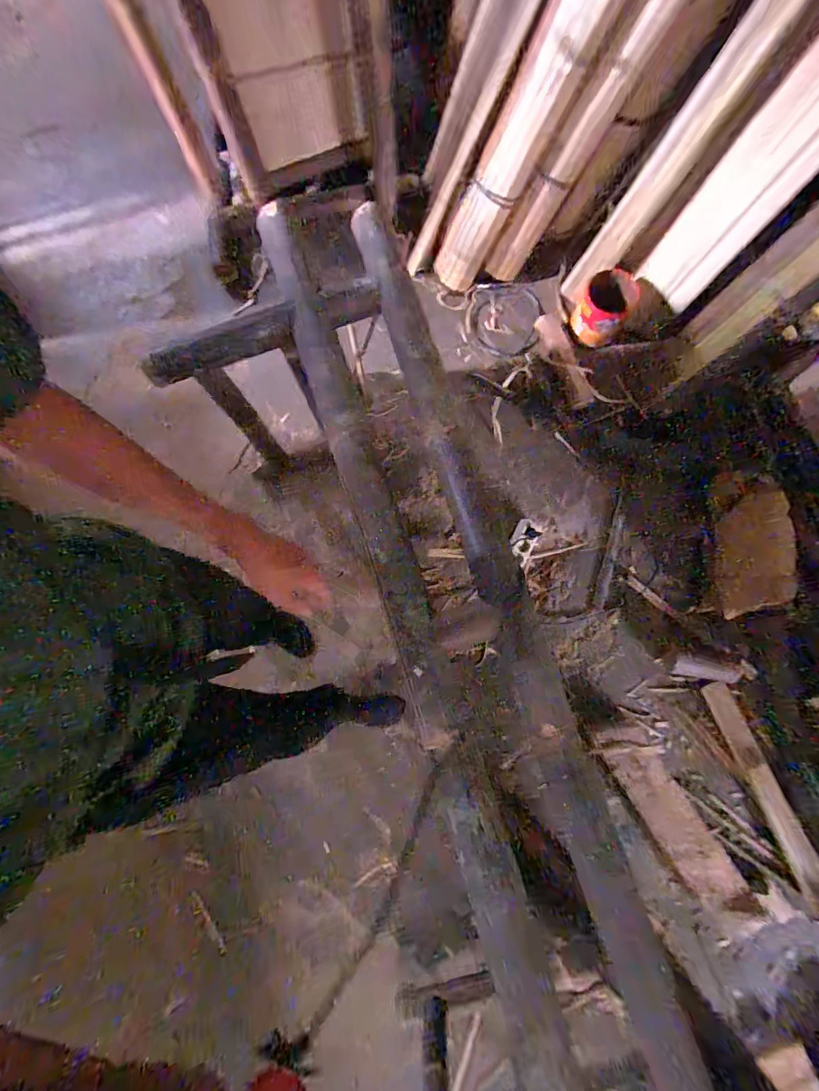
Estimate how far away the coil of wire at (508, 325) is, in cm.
138.3
